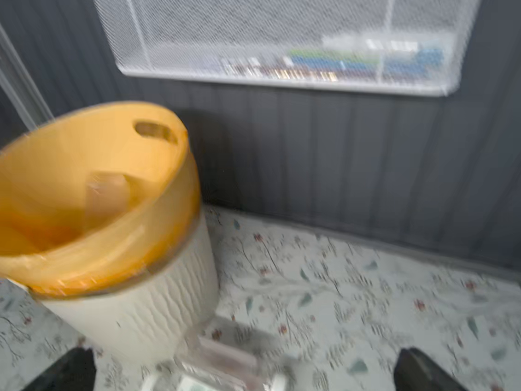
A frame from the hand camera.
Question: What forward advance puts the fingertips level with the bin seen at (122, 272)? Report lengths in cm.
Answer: about 18.1 cm

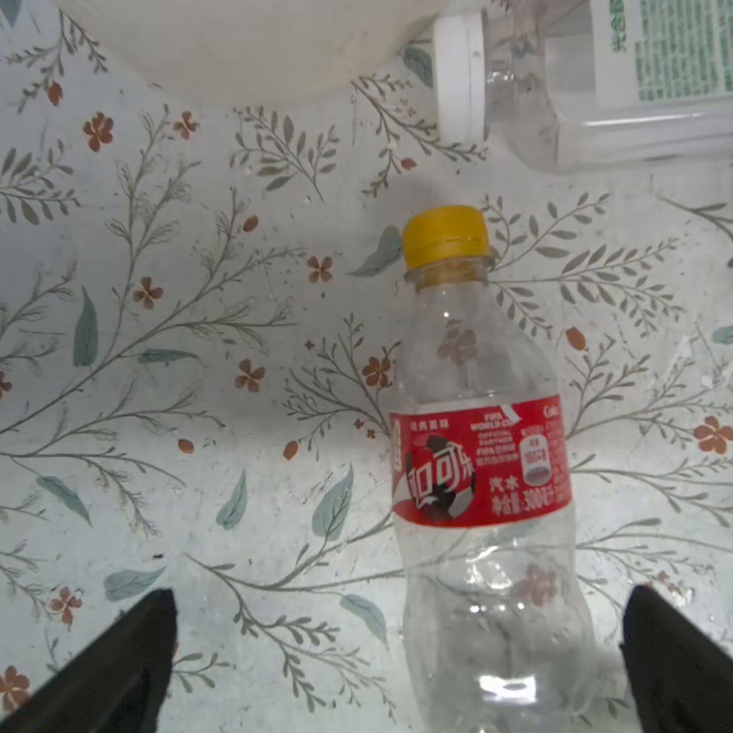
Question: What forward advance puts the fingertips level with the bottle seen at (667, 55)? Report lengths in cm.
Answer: about 10.8 cm

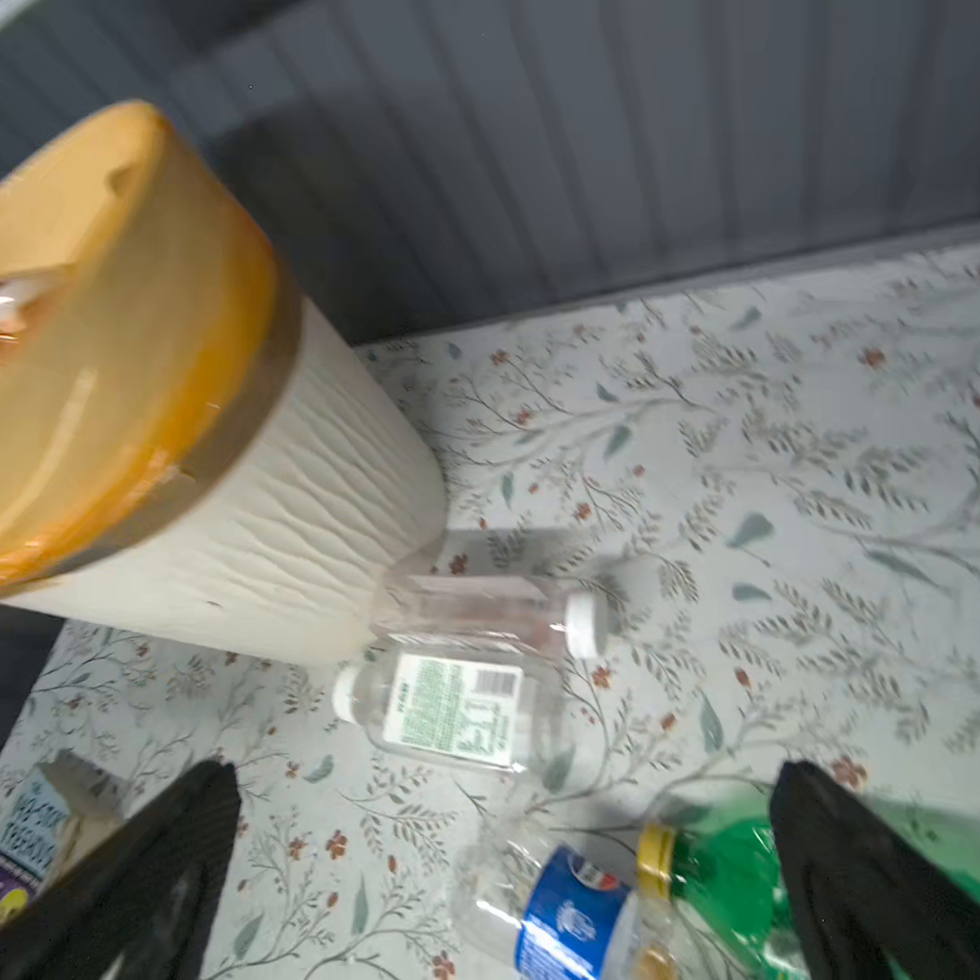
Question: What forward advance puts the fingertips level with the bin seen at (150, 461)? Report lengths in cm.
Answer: about 15.5 cm

